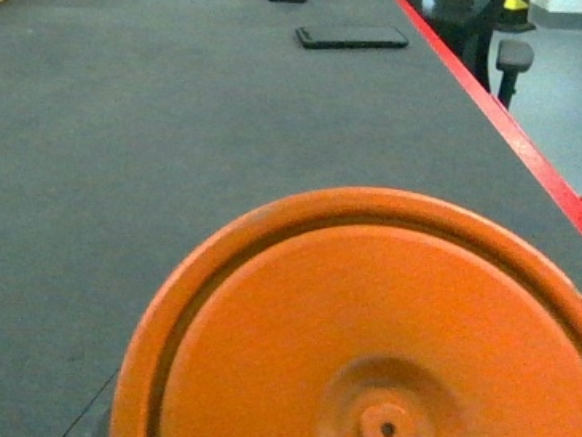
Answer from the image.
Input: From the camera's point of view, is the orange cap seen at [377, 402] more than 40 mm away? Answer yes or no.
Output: Yes.
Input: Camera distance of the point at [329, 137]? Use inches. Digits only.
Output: 28.8
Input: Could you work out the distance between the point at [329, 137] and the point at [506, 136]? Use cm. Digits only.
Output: 21.1
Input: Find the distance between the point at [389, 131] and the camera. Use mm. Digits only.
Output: 757
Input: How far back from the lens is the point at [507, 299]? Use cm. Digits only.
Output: 6.9
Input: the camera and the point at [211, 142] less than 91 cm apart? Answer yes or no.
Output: Yes.
